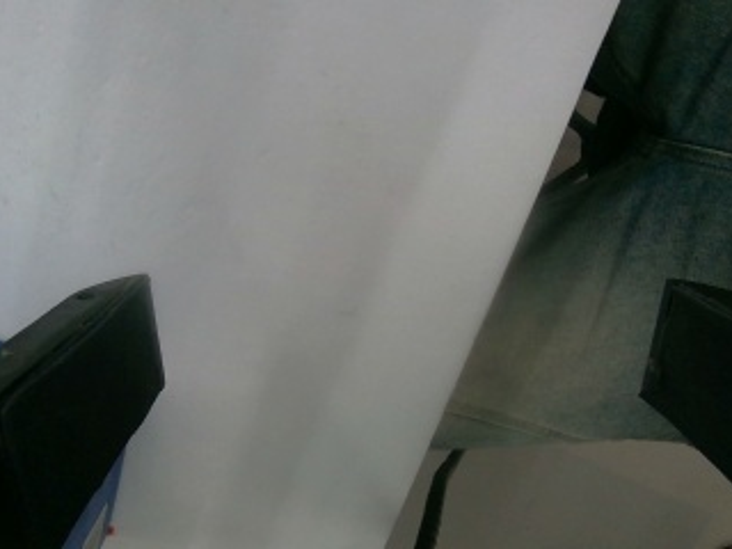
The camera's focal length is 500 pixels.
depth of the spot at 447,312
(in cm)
22.2 centimeters

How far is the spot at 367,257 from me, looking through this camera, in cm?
21.2 centimeters

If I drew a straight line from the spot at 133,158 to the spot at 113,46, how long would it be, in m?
0.041 meters

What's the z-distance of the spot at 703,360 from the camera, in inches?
3.2 inches

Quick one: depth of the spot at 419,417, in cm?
23.7 centimeters

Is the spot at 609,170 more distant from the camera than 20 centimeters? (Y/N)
Y

